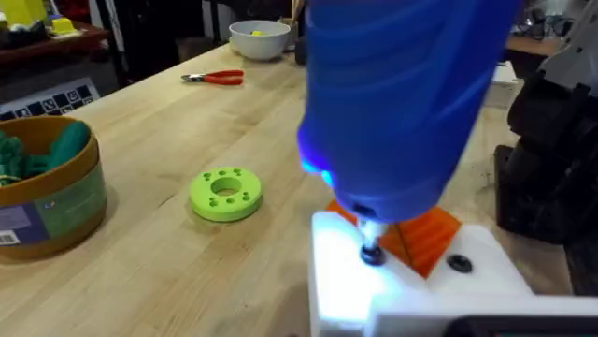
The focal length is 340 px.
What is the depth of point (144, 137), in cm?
55.0
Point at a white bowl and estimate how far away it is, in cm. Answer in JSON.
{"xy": [259, 37], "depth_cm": 79.4}
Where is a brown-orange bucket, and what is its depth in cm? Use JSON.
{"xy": [47, 193], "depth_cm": 31.0}
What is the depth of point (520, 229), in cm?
40.4
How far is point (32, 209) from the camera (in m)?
0.308
